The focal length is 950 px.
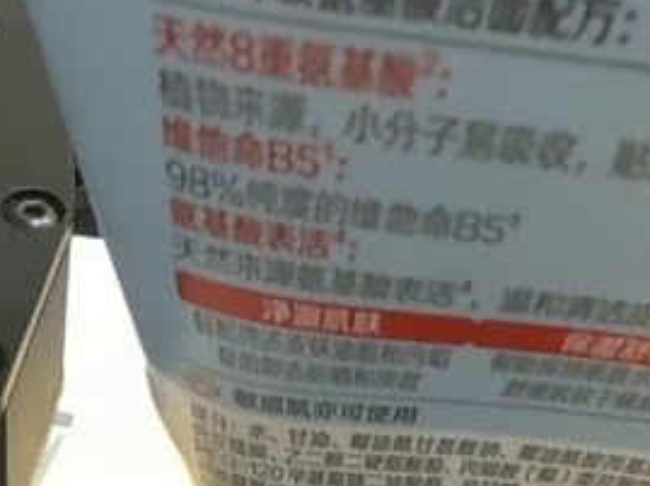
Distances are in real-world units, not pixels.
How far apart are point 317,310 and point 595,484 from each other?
3.5 centimetres

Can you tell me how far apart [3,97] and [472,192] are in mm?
41

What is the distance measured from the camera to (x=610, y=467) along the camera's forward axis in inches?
3.49

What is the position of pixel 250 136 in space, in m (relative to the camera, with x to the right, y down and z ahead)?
(-0.005, -0.007, 0.070)

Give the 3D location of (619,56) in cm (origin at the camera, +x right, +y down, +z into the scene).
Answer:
(1.9, -1.2, 6.1)

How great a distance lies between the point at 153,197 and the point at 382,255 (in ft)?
0.061

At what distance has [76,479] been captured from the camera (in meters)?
0.428

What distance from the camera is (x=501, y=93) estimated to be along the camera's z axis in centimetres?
6.4

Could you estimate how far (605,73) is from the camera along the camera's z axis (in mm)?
62

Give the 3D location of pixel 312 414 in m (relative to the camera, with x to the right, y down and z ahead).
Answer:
(-0.001, 0.016, 0.089)

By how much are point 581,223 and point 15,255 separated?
48mm

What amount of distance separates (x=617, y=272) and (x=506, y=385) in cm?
1.6

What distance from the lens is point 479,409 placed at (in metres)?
0.085

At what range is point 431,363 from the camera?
0.082m

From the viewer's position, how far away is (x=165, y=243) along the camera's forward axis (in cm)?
7.9

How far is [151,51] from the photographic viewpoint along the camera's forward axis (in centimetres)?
6.7

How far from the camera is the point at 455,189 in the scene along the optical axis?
0.228 feet
